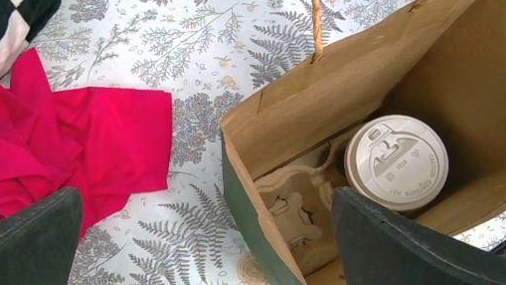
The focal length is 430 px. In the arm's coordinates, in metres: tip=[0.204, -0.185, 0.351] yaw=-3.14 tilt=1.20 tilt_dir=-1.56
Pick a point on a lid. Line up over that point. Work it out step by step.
Lid: at (396, 152)
Where the gripper would land: (215, 254)
Gap right in the image ≈ 0.163 m
Gap up in the image ≈ 0.082 m
Image right, in the arm's axes = (cos(yaw), sin(yaw)) = (cos(-3.14), sin(-3.14)) = (-1.000, -0.002)
Image up, in the arm's axes = (-sin(yaw), cos(yaw)) = (0.002, -1.000)
Move = gap right · image right + gap up · image up = 0.163 · (-1.000, -0.002) + 0.082 · (0.002, -1.000) = (-0.163, -0.082) m
Target = tip + move = (0.204, -0.185) + (-0.163, -0.082) = (0.041, -0.267) m
Length of the move = √((-0.163)² + (-0.082)²) = 0.182 m
Lined up before moving (within 0.02 m)? 0.182 ≥ 0.02, so no
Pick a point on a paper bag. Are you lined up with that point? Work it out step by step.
Paper bag: at (480, 62)
Where the gripper would land: (215, 254)
Gap right in the image ≈ 0.200 m
Gap up in the image ≈ 0.127 m
Image right, in the arm's axes = (cos(yaw), sin(yaw)) = (cos(-3.14), sin(-3.14)) = (-1.000, -0.002)
Image up, in the arm's axes = (-sin(yaw), cos(yaw)) = (0.002, -1.000)
Move = gap right · image right + gap up · image up = 0.200 · (-1.000, -0.002) + 0.127 · (0.002, -1.000) = (-0.200, -0.127) m
Target = tip + move = (0.204, -0.185) + (-0.200, -0.127) = (0.004, -0.312) m
Length of the move = √((-0.200)² + (-0.127)²) = 0.237 m
Lined up (within 0.02 m)? 0.237 ≥ 0.02, so no
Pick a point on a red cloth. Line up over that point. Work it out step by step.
Red cloth: at (41, 140)
Where the gripper would land: (215, 254)
Gap right in the image ≈ -0.195 m
Gap up in the image ≈ 0.118 m
Image right, in the arm's axes = (cos(yaw), sin(yaw)) = (cos(-3.14), sin(-3.14)) = (-1.000, -0.002)
Image up, in the arm's axes = (-sin(yaw), cos(yaw)) = (0.002, -1.000)
Move = gap right · image right + gap up · image up = -0.195 · (-1.000, -0.002) + 0.118 · (0.002, -1.000) = (0.195, -0.118) m
Target = tip + move = (0.204, -0.185) + (0.195, -0.118) = (0.399, -0.303) m
Length of the move = √(0.195² + (-0.118)²) = 0.228 m
Lined up before moving (within 0.02 m)? 0.228 ≥ 0.02, so no
